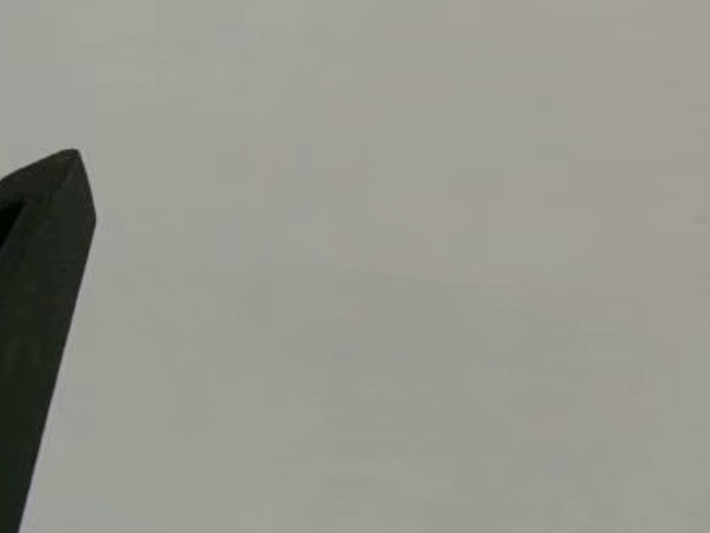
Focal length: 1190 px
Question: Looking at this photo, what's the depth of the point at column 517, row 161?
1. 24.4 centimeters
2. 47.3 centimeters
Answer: 2

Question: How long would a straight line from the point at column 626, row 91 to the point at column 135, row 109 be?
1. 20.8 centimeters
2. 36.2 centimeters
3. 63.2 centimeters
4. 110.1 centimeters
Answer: 1

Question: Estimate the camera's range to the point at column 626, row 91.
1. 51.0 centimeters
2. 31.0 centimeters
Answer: 1

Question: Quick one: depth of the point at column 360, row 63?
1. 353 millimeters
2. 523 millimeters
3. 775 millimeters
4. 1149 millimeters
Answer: 2

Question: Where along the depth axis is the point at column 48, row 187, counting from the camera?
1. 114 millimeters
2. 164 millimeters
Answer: 1

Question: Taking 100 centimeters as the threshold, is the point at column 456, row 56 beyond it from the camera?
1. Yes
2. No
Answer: 2

